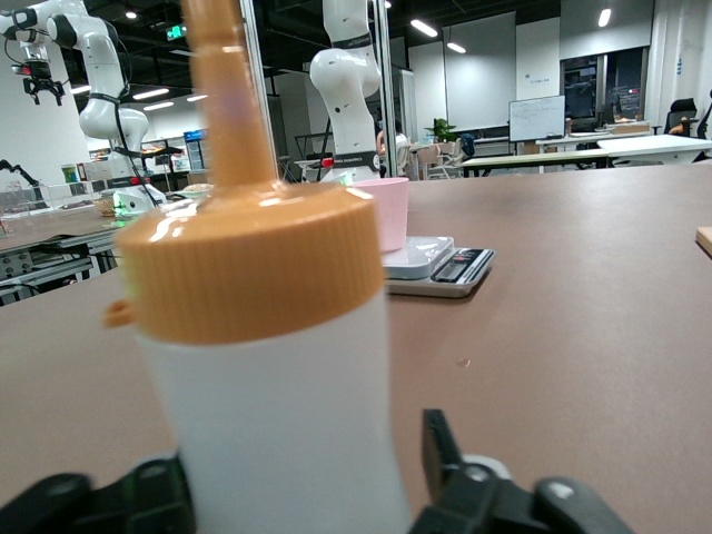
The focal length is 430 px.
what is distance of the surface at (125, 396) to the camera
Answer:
Roughly 335 millimeters.
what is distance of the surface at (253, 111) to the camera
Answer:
Roughly 94 millimeters.
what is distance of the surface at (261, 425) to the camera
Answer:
Roughly 92 millimeters.
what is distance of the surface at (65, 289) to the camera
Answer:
Roughly 665 millimeters.
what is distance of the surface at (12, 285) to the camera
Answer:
Roughly 1195 millimeters.
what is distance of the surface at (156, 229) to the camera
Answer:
Roughly 85 millimeters.
